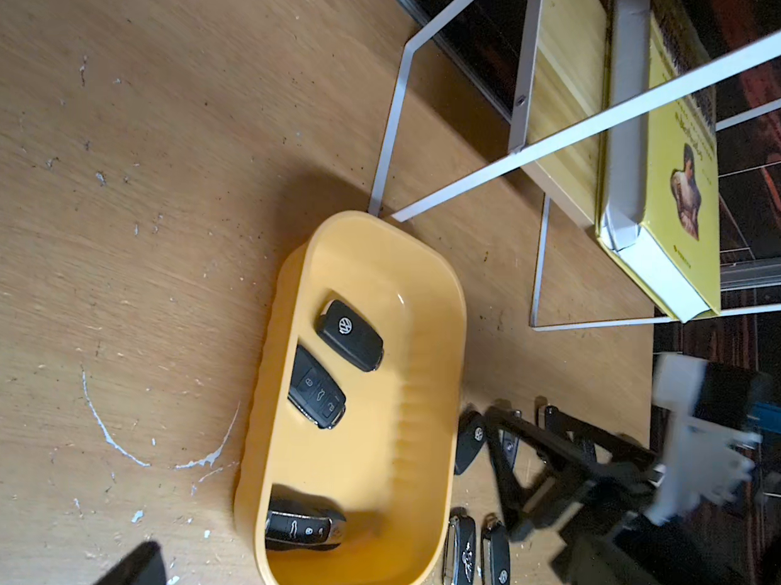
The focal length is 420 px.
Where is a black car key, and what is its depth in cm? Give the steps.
Pixel: (343, 327)
Edges: (322, 313), (381, 360)
Apparent size = sqrt((381 - 322)**2 + (360 - 313)**2) = 75 px
True size ~ 6.8 cm
Distance from the camera = focal length * true size / apparent size = 420 * 6.8 / 75 = 38.1 cm
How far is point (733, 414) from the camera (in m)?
0.237
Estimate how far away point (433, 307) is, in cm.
39.7
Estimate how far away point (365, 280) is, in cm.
39.8
